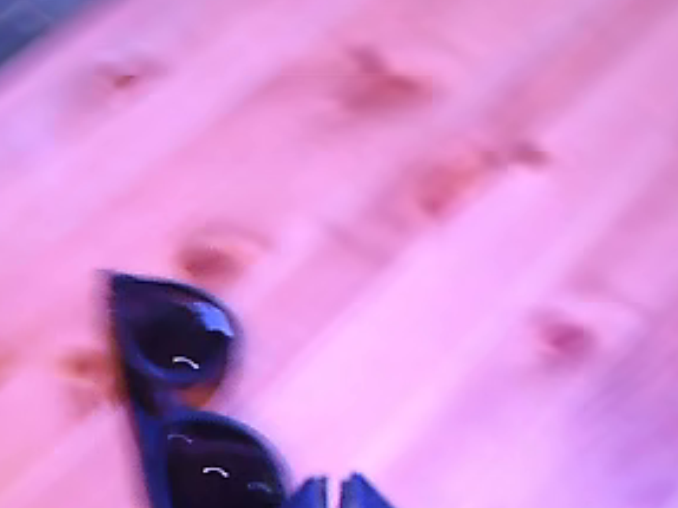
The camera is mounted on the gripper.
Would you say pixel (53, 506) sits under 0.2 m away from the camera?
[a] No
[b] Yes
[a] No

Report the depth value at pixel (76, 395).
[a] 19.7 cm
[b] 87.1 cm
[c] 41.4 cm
[c] 41.4 cm

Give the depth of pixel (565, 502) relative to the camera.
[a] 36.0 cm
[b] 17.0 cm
[a] 36.0 cm

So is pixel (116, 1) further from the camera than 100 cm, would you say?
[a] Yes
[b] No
[b] No

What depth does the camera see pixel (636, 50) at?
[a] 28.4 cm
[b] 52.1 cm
[b] 52.1 cm

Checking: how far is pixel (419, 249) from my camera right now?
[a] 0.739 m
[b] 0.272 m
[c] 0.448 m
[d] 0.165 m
[c] 0.448 m

